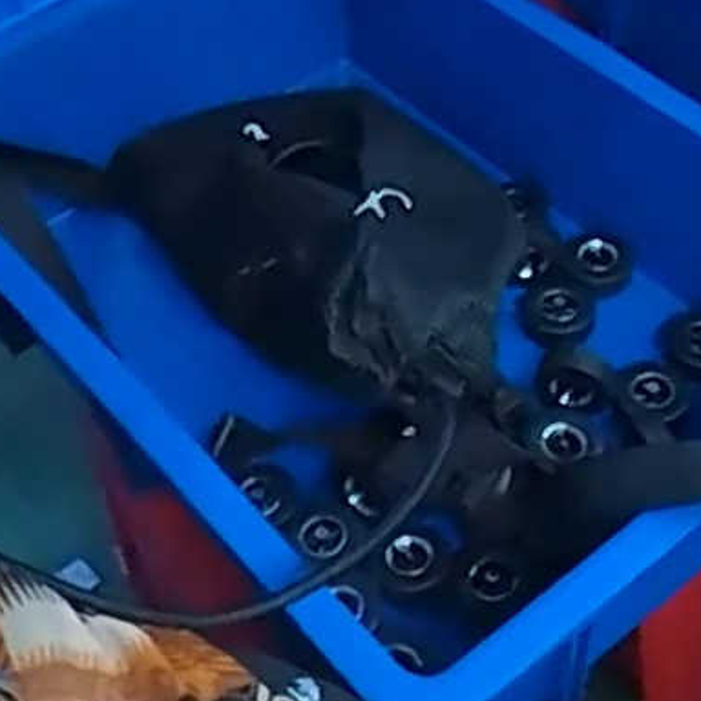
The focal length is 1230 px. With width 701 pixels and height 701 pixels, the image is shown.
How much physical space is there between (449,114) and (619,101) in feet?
0.439

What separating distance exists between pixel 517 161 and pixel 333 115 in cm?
12.6

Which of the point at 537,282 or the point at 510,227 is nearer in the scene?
the point at 510,227

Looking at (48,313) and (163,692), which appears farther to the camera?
(48,313)

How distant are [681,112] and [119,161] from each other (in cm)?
30.3

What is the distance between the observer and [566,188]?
68.0 centimetres

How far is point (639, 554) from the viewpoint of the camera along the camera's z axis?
16.90 inches

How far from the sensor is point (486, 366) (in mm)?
557

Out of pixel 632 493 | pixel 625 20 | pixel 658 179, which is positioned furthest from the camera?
pixel 625 20

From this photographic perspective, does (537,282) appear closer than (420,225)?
No

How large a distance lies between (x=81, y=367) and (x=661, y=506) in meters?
0.240

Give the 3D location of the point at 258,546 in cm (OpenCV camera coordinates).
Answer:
(-3.4, 7.2, 45.0)

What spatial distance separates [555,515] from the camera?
1.616 ft

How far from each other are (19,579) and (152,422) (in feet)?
0.420

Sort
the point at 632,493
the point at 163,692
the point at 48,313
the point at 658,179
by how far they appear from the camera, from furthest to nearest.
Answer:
1. the point at 658,179
2. the point at 48,313
3. the point at 632,493
4. the point at 163,692

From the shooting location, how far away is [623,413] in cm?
59.9

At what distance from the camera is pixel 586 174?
2.165ft

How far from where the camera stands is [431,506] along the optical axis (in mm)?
564

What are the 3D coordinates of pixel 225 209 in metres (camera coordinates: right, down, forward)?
(-0.063, -0.071, 0.636)

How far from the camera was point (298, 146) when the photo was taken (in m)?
0.631

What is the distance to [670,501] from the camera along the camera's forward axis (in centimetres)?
44.7

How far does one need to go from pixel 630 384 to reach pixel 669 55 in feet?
0.606

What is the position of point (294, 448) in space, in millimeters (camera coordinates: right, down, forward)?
(-26, 45, 571)
